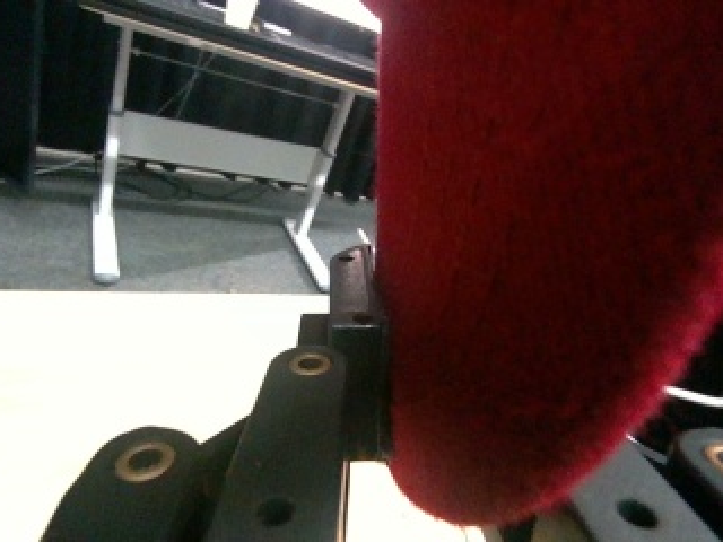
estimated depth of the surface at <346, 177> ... 2.403m
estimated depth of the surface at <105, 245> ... 1.407m
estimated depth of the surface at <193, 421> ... 0.384m
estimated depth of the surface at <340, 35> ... 1.652m
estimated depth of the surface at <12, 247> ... 1.292m
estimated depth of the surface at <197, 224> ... 1.764m
